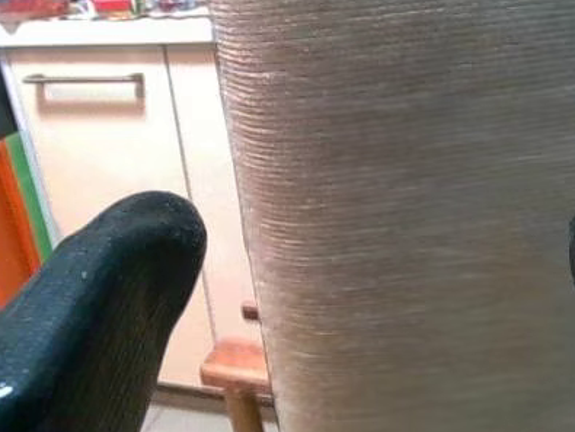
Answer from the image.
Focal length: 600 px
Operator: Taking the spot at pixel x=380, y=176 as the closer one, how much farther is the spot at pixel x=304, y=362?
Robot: Depth difference is 4.0 cm.
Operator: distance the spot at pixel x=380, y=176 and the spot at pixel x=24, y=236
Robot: Roughly 98.4 cm.
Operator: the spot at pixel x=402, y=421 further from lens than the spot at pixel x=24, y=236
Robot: no
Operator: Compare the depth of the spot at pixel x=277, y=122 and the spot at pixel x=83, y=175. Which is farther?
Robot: Farther: the spot at pixel x=83, y=175
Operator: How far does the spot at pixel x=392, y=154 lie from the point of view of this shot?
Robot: Close to 16.9 cm.
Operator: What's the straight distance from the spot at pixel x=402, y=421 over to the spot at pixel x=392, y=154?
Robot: Looks like 10.3 cm.
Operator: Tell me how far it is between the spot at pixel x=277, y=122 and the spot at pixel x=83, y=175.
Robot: Around 87.7 cm, point to point.
